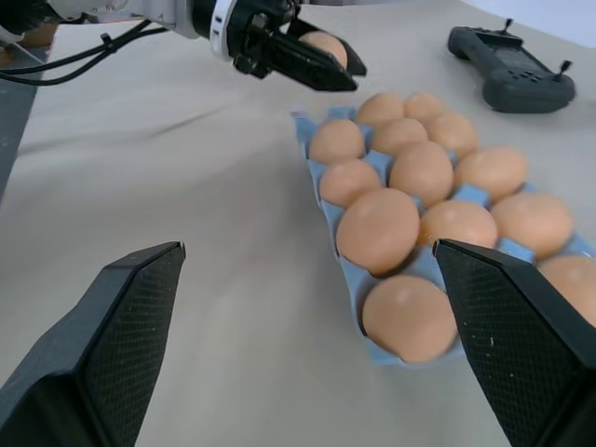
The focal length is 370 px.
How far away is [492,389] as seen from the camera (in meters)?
0.075

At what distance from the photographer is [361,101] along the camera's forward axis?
1.329 feet

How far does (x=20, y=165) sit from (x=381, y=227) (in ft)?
0.995

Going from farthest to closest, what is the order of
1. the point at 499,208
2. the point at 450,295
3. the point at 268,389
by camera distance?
the point at 499,208
the point at 268,389
the point at 450,295

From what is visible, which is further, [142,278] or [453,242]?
[453,242]

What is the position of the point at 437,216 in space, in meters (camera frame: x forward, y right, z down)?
(0.206, 0.080, -0.003)

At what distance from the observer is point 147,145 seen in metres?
0.331

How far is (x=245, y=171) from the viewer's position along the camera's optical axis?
0.305m

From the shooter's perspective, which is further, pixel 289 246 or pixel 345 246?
pixel 289 246

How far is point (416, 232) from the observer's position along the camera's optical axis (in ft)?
0.641

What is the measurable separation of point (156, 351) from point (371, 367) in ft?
0.426

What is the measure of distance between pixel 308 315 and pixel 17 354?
15.1 cm

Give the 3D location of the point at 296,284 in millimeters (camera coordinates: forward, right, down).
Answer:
(221, 2, 38)

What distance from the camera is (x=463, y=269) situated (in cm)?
9.0

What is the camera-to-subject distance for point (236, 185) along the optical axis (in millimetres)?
291

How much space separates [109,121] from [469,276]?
37.3 cm

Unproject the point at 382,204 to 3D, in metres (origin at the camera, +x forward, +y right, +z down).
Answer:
(0.198, 0.048, -0.009)

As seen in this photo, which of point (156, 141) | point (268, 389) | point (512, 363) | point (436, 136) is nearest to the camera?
point (512, 363)

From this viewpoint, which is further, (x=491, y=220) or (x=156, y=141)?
(x=156, y=141)

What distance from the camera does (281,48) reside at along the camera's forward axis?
0.823 ft

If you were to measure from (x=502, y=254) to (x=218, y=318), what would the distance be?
15.6 cm

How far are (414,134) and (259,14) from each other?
0.135 m

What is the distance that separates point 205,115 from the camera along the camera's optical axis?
0.373 m
